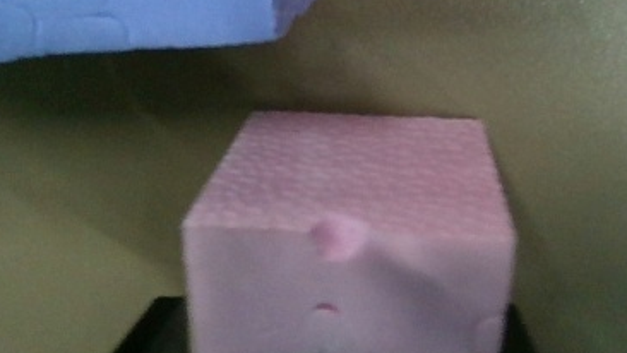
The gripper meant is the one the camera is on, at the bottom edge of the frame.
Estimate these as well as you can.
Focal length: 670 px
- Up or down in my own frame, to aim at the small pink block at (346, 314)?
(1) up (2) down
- (1)
